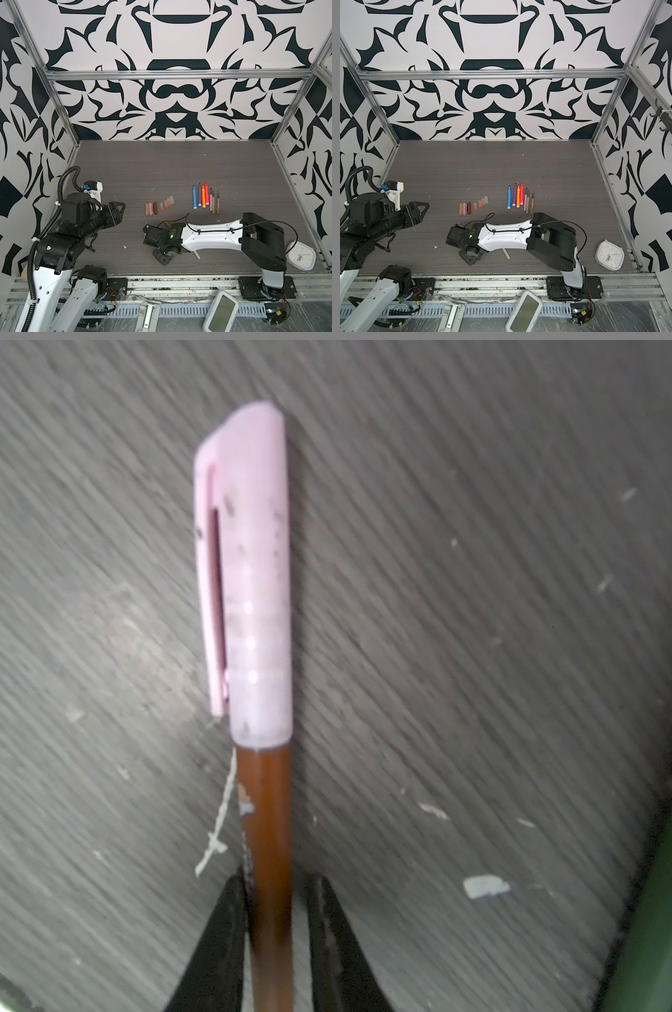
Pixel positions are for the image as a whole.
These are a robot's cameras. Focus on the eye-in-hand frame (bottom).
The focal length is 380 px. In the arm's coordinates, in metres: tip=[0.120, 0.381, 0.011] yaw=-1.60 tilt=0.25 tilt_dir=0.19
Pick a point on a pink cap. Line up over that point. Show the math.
Pink cap: pixel (251, 573)
Going straight down, the gripper lands at: (278, 887)
Gap right in the picture ≈ -0.005 m
Gap up in the picture ≈ 0.073 m
Picture right, in the arm's axes = (cos(yaw), sin(yaw)) = (cos(-1.60), sin(-1.60)) = (-0.029, -1.000)
Picture up, in the arm's axes = (-sin(yaw), cos(yaw)) = (1.000, -0.029)
Move = gap right × picture right + gap up × picture up = -0.005 × (-0.029, -1.000) + 0.073 × (1.000, -0.029) = (0.073, 0.003) m
Goal = tip + move = (0.120, 0.381) + (0.073, 0.003) = (0.193, 0.384) m
Distance to move = √(0.073² + 0.003²) = 0.073 m
Lined up before the move (within 0.02 m)? 0.073 ≥ 0.02, so no
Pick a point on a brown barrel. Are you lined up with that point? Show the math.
Brown barrel: pixel (269, 816)
Going straight down, the gripper lands at: (278, 887)
Gap right in the picture ≈ -0.002 m
Gap up in the picture ≈ 0.026 m
Picture right, in the arm's axes = (cos(yaw), sin(yaw)) = (cos(-1.60), sin(-1.60)) = (-0.029, -1.000)
Picture up, in the arm's axes = (-sin(yaw), cos(yaw)) = (1.000, -0.029)
Move = gap right × picture right + gap up × picture up = -0.002 × (-0.029, -1.000) + 0.026 × (1.000, -0.029) = (0.026, 0.001) m
Goal = tip + move = (0.120, 0.381) + (0.026, 0.001) = (0.146, 0.382) m
Distance to move = √(0.026² + 0.001²) = 0.026 m
Lined up (within 0.02 m)? 0.026 ≥ 0.02, so no
